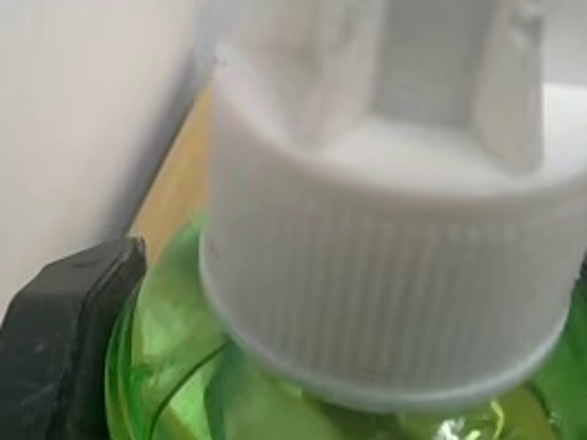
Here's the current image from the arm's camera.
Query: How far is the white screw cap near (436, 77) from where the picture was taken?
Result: 5.7 cm.
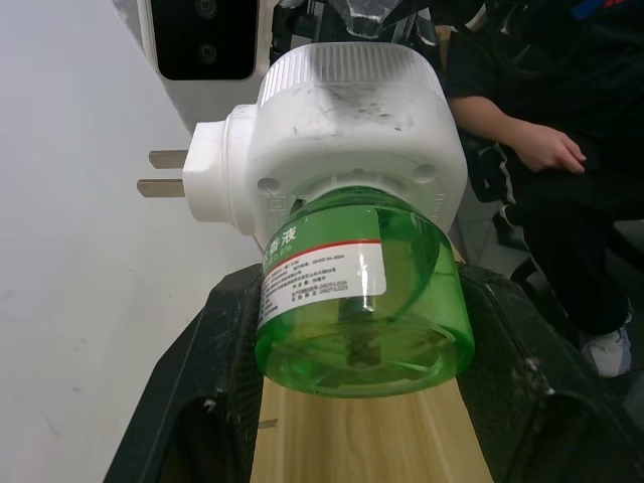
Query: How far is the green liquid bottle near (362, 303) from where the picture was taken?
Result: 6.2 cm.
